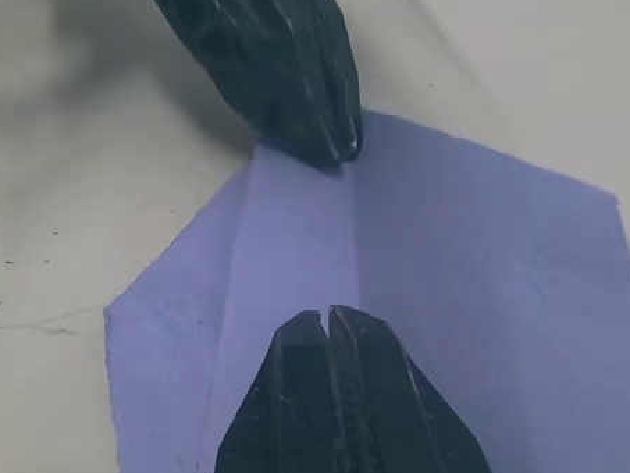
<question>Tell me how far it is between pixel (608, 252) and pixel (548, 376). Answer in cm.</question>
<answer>4.1 cm</answer>
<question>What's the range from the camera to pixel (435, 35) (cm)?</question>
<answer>18.1 cm</answer>
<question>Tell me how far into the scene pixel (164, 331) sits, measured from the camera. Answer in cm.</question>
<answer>10.4 cm</answer>
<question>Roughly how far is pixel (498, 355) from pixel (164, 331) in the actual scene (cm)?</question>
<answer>6.4 cm</answer>
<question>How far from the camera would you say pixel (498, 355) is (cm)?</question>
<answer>10.5 cm</answer>
